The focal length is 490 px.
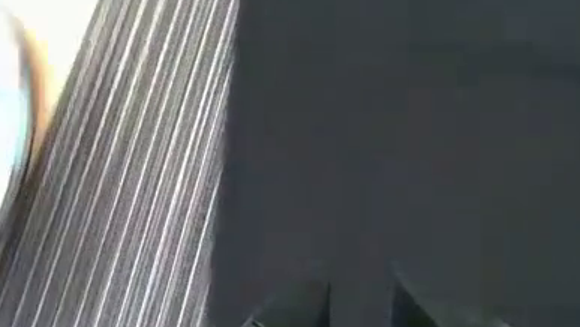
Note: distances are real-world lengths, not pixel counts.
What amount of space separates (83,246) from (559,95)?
20.5cm

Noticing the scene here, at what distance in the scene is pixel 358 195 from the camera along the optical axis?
0.624 feet

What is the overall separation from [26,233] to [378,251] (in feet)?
0.43

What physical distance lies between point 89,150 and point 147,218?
36 mm

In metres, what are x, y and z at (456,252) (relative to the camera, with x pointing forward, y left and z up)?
(0.187, -0.066, -0.035)

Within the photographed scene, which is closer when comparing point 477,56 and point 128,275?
point 128,275

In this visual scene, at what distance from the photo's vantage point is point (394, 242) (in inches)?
7.34

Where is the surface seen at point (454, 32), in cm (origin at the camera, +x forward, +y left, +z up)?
(21.4, -7.3, 5.8)

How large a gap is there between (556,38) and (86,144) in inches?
8.14

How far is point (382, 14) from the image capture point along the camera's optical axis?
0.704 ft

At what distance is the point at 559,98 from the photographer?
0.21m

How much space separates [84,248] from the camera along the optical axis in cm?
18.1

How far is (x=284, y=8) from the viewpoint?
0.21 meters

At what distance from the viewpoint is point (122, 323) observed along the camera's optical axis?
0.571ft

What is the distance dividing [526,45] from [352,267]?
127 millimetres

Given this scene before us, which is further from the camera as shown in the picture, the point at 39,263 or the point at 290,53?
the point at 290,53

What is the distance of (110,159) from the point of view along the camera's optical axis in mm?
193

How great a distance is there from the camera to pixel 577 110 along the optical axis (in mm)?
206

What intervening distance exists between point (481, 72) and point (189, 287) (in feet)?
0.49

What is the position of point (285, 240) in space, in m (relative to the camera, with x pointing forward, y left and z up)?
(0.184, 0.002, -0.029)
